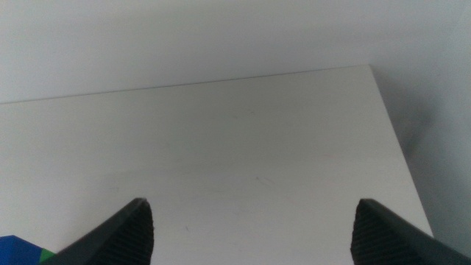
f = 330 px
Query: Looking at the gripper, is the blue cube located at (15,249) off to its left or its right? Tell me briefly.
Result: The answer is left.
Query: What vertical jog, in the gripper frame, puts the fingertips in line with the blue cube located at (15,249)? Give it in meters. Tell me briefly.
Result: That's 0.175 metres down, gripper frame.
Query: what's the forward distance to the blue cube located at (15,249) from the fingertips along the tool axis
Give it in meters. Tell me briefly.
Result: I'd say 0.197 metres.
